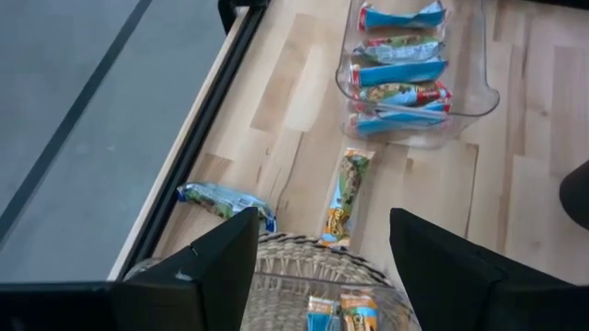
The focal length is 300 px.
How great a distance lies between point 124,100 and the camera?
59.11 inches

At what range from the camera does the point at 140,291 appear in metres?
0.04

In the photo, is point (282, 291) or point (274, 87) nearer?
point (282, 291)

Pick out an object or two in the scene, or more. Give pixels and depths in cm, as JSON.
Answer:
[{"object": "blue bar", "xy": [225, 199], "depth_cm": 36.7}, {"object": "multicoloured bar", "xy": [347, 199], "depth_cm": 35.3}]

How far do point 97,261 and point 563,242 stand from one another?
147.3 centimetres

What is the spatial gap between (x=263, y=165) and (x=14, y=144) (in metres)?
1.72

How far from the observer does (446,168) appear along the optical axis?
0.39 metres

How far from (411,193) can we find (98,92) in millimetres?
1700

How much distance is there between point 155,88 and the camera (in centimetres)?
151.3

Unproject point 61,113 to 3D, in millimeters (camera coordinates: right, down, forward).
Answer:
(-1202, -280, 1503)

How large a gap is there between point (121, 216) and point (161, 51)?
900mm

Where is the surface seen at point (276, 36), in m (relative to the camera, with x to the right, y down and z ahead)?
(-0.033, -0.212, 0.476)

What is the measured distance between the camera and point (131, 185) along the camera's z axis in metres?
1.34

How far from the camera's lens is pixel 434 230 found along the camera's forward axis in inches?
3.32

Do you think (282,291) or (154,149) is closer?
(282,291)

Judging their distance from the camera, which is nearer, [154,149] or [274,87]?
[274,87]

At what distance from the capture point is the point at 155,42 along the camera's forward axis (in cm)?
162.1

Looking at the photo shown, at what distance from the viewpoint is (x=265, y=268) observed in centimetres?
35.2
